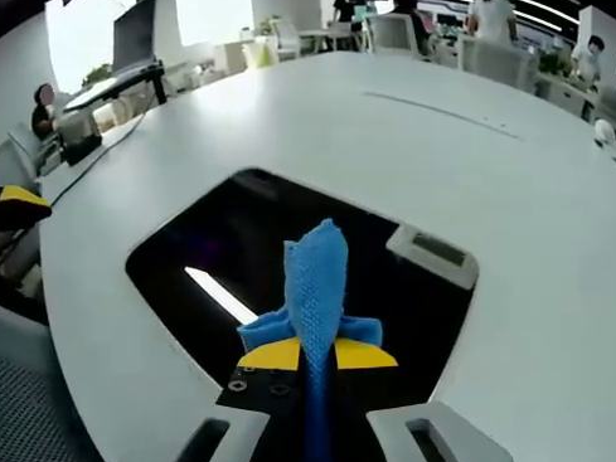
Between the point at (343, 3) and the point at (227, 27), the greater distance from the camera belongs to the point at (227, 27).
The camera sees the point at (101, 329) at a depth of 0.14 meters.
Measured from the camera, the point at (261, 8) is 3.84 meters away.
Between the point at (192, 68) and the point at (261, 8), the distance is 1.93 meters.
